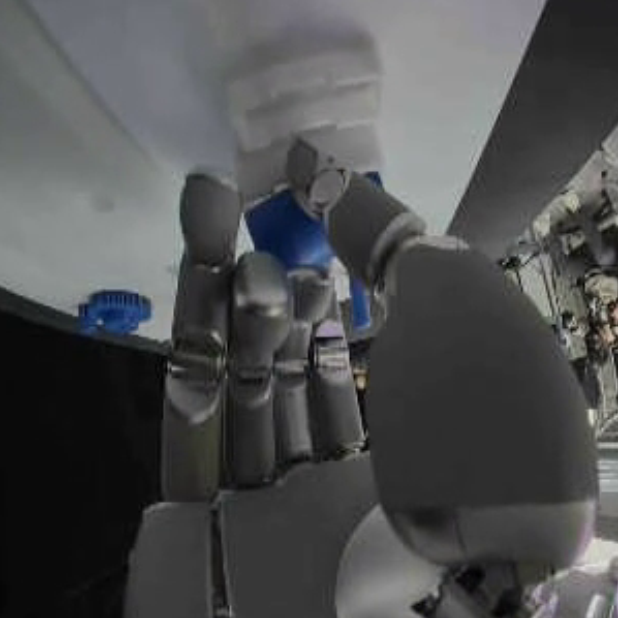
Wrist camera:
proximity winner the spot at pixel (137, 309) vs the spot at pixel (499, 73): the spot at pixel (499, 73)
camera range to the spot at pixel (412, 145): 12.5 centimeters
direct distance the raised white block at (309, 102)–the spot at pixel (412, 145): 5.8 centimeters
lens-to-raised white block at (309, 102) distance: 10.0 centimeters
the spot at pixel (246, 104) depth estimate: 9.7 centimeters
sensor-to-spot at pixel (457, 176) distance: 14.8 centimeters
